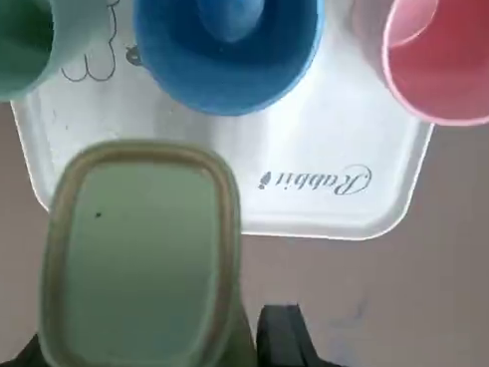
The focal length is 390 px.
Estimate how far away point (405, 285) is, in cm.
35.4
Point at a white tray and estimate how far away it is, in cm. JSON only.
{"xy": [326, 162], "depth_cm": 29.8}
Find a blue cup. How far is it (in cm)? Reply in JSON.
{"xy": [228, 20], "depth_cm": 24.8}
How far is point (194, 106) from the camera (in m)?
0.176
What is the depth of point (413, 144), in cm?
28.1
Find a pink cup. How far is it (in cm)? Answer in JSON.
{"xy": [436, 15], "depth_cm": 23.5}
